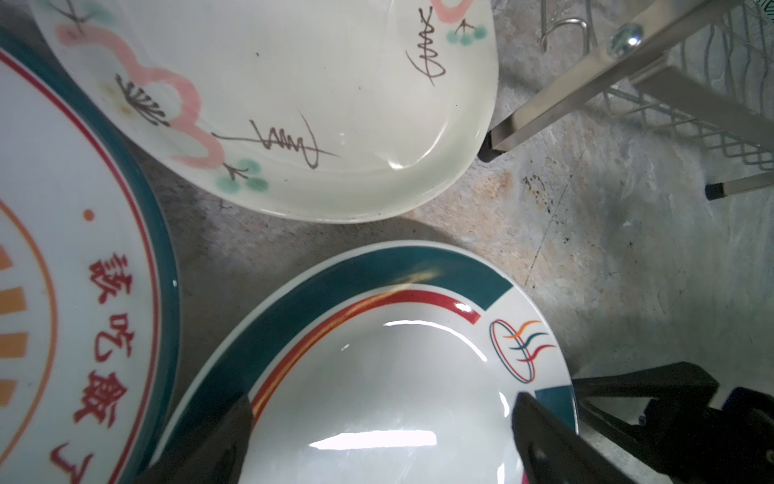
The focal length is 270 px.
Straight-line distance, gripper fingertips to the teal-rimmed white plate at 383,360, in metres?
0.037

